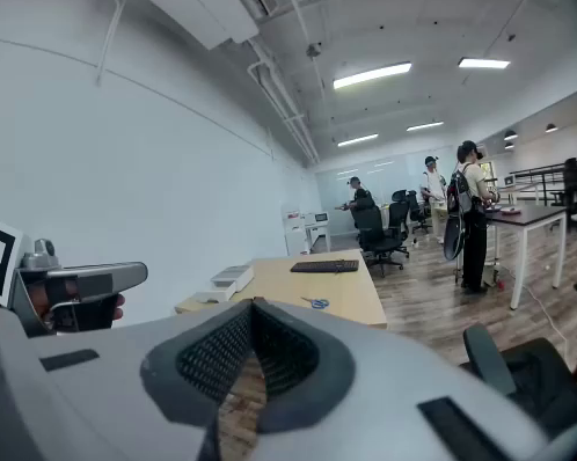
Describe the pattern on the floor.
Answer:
The floor has a wood-plank pattern in mixed brown and greyish tones.
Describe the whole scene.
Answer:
The view looks over a large grey gripper part into a white-walled room with bright ceiling lights and exposed pipes. A light wooden table with a dark keyboard and blue-handled scissors stands in the middle, with black office chairs behind it. Three people wearing dark headgear stand further back, one of them with a backpack beside a dark-topped table.
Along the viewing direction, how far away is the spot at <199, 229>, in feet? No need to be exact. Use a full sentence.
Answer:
The estimated depth of the spot at <199, 229> from the camera is 4 feet.
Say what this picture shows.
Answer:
A wide-angle view from a gripper shows a bright office or workshop with desks, black office chairs and three people standing in the background.
